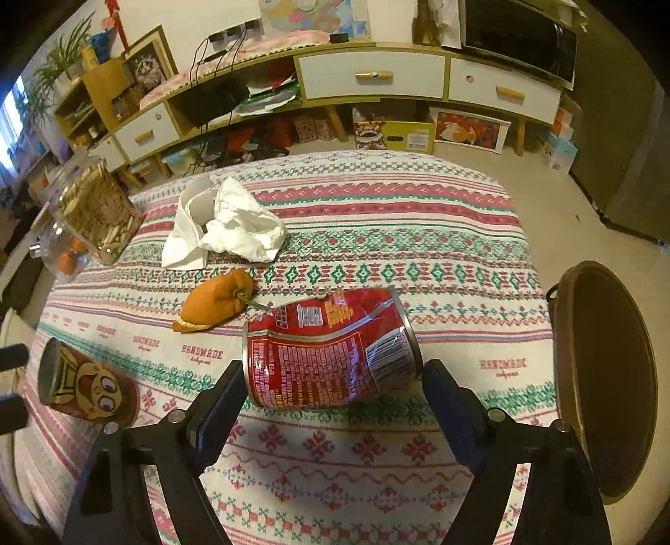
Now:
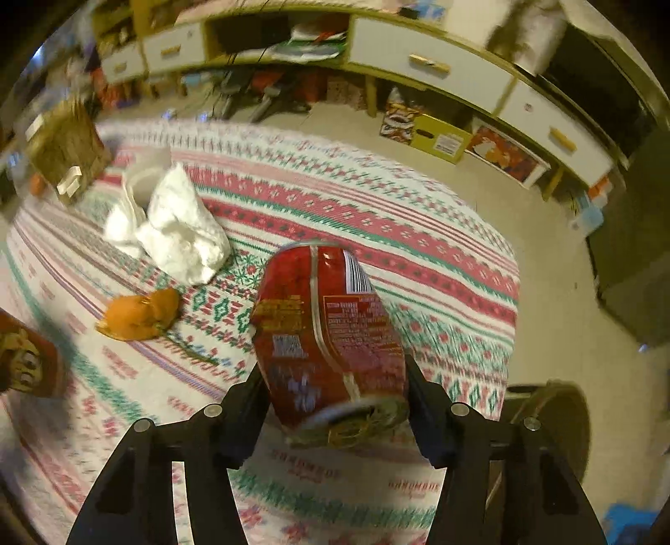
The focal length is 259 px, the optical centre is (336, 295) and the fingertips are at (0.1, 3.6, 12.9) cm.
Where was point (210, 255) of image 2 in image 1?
[273, 233]
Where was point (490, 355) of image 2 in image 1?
[511, 249]
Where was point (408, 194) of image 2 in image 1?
[399, 165]
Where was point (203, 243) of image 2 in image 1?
[264, 228]
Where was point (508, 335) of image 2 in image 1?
[518, 233]
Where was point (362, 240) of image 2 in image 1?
[380, 200]
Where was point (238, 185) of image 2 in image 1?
[271, 196]
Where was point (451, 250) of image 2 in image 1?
[446, 189]
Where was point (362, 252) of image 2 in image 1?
[384, 207]
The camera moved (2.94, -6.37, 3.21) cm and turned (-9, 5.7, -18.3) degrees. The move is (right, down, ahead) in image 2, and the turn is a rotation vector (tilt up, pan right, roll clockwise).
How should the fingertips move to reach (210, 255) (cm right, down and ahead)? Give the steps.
In image 1: (273, 233)
Lens distortion: small
With the camera's turn undone = (273, 233) rotated by (9, -5.7, 18.3) degrees = (272, 163)
Disparity in y = 163 - 255 = -92 px
Pixels from centre = 163 - 295 = -132 px
Depth = (focal length * move down - pixels from centre * move ahead) / disparity = (259 * (-6.37) - (-132) * 3.21) / (-92) = (-1649.83 - (-423.72)) / (-92) = -1226.11 / (-92) = 13.3 cm
Right of the camera: about -7.1 cm
Down from the camera: about -2.3 cm
Offset = (right, down, depth) - fingertips = (-7.1, -2.3, 13.3) - (0.1, 3.6, 12.9) = (-7.2, -5.9, 0.4) cm
Between the fingers? no
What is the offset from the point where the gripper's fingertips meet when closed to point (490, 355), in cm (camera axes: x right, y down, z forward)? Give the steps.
In image 1: (511, 249)
Lens distortion: too large to triangulate
Depth: about 15.5 cm
Right of the camera: about 10.8 cm
Down from the camera: about 4.2 cm
Offset = (right, down, depth) - fingertips = (10.8, 4.2, 15.5) - (0.1, 3.6, 12.9) = (10.7, 0.6, 2.6) cm
Between the fingers? no
